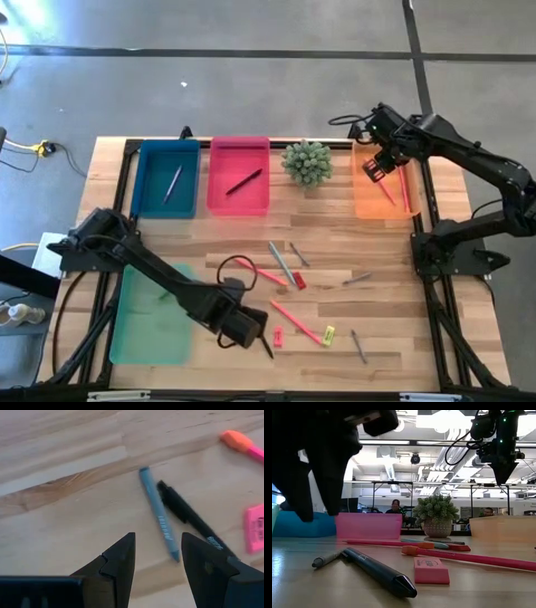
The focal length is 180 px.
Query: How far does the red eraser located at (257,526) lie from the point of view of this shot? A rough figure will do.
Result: Maybe 0.16 m.
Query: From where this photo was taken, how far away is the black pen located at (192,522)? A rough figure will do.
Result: I'd say 0.15 m.
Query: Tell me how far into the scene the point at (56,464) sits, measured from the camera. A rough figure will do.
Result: The point at (56,464) sits about 0.13 m away.
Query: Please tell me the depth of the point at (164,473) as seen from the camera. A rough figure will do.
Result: About 0.14 m from the camera.
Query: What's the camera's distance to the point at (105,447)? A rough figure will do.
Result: Roughly 0.13 m from the viewpoint.
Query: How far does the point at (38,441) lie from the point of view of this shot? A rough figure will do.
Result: About 0.13 m.
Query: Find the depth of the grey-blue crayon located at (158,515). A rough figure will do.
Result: Looks like 0.15 m.
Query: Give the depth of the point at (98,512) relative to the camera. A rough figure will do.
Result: 0.14 m from the camera.
